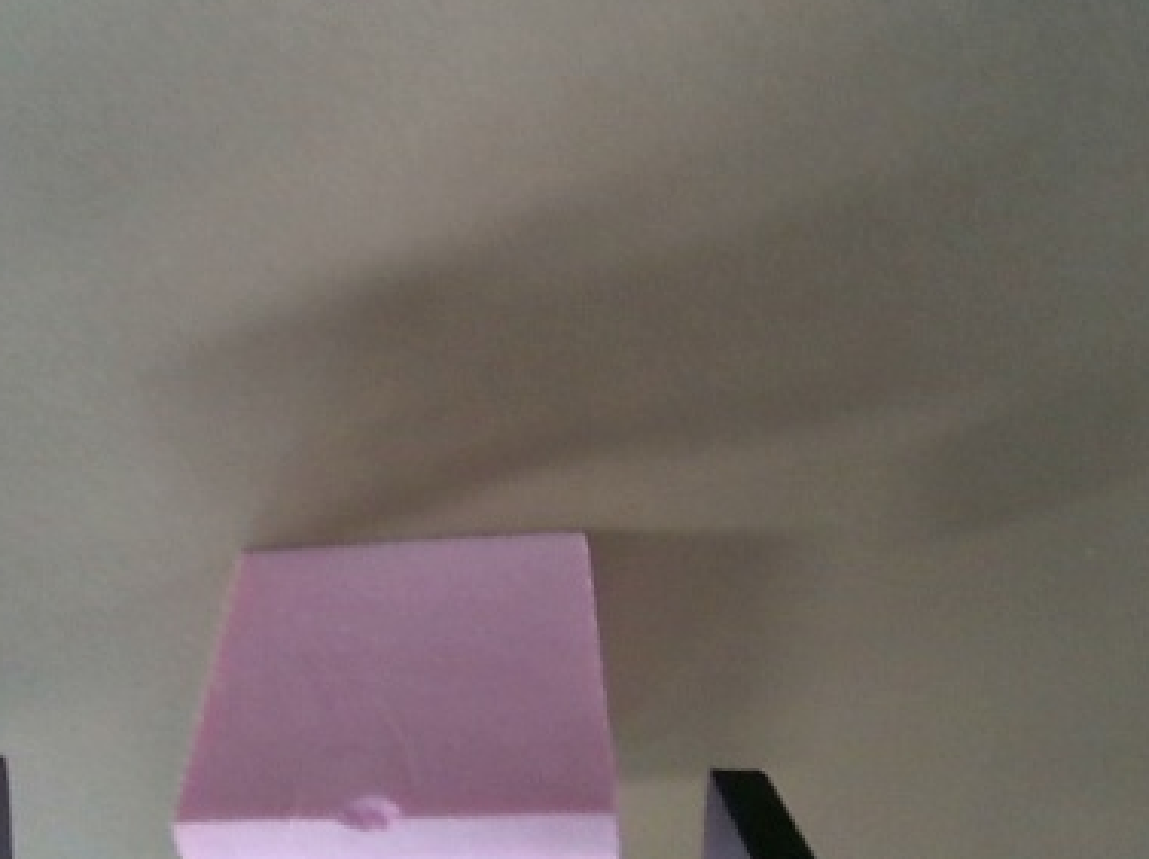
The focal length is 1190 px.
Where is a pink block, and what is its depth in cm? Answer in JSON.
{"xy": [394, 827], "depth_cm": 15.8}
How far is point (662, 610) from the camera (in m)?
0.213
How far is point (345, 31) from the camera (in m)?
0.164
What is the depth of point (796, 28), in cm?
16.1
